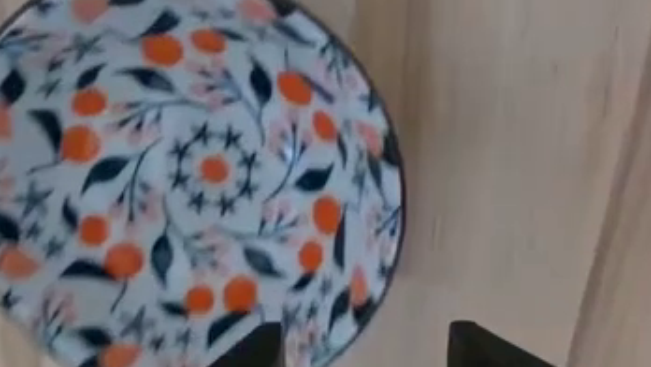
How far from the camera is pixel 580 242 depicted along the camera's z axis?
21.4 centimetres

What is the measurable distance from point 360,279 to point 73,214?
0.10m

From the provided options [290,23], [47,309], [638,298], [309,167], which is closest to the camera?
[290,23]

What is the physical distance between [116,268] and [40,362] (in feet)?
0.25

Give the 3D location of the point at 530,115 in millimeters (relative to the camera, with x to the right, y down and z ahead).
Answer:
(67, -22, 204)

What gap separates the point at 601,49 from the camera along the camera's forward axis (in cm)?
19.7

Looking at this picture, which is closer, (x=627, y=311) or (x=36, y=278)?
(x=36, y=278)

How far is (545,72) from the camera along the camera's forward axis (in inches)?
7.87

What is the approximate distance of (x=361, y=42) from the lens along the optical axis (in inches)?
7.88

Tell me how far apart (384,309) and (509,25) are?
0.349 ft

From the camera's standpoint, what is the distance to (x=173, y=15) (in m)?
0.17

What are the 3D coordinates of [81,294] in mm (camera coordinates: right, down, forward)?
(-77, 35, 185)

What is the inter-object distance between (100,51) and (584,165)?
6.21 inches

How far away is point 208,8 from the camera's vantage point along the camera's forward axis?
0.527 feet

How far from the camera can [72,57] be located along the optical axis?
16.9cm

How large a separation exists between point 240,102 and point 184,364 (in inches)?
3.35

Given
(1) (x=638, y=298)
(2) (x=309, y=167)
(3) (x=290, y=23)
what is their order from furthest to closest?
(1) (x=638, y=298)
(2) (x=309, y=167)
(3) (x=290, y=23)

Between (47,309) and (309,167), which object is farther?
(309,167)

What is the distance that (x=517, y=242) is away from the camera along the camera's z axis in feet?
0.71

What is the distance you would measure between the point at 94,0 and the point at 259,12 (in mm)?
40

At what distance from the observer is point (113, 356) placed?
0.18 meters

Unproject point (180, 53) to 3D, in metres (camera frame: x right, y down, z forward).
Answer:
(-0.043, -0.038, 0.184)

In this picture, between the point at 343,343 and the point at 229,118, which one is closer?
the point at 343,343
